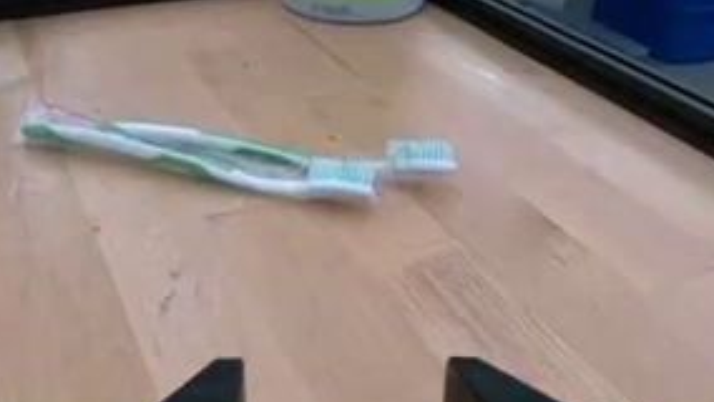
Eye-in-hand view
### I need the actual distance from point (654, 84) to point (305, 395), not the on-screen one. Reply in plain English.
The real-world distance between point (654, 84) and point (305, 395) is approximately 30.0 cm.

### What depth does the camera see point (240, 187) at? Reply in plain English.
From where the picture was taken, point (240, 187) is about 37.5 cm away.

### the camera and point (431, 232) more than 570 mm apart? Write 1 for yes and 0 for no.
0

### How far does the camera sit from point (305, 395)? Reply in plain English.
Point (305, 395) sits 26.2 cm from the camera.

